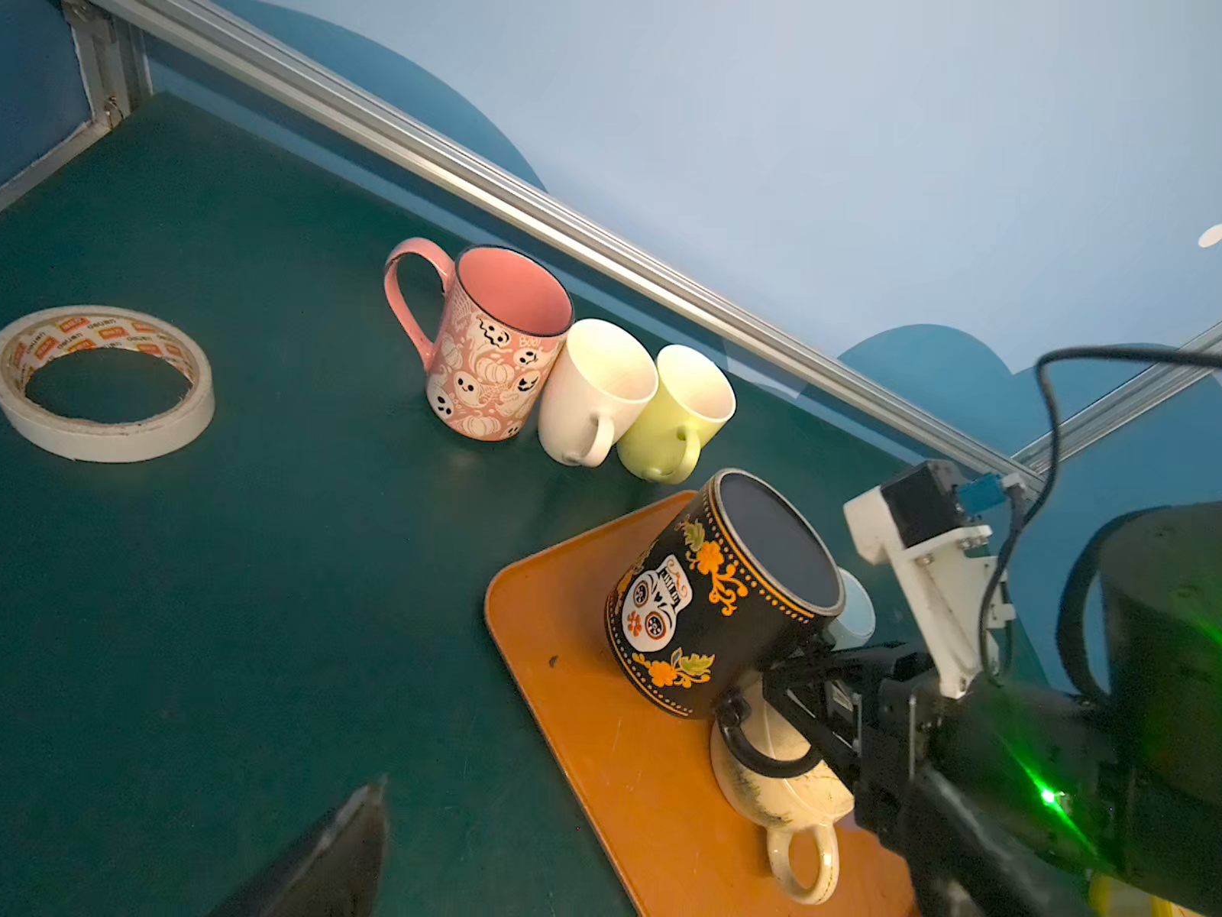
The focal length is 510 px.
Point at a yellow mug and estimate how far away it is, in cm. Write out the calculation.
Location: (686, 387)
Edge pixels: (651, 481), (707, 358)
Size in the image = √((707 - 651)² + (481 - 358)²) = 135 px
Real size ≈ 11.9 cm
Depth = focal length × real size / size in the image = 510 × 11.9 / 135 = 45.0 cm
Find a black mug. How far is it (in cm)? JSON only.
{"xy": [732, 587], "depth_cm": 27.0}
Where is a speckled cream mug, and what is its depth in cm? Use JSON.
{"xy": [799, 804], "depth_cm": 32.0}
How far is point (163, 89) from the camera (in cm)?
44.7
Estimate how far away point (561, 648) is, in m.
0.369
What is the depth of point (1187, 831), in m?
0.136
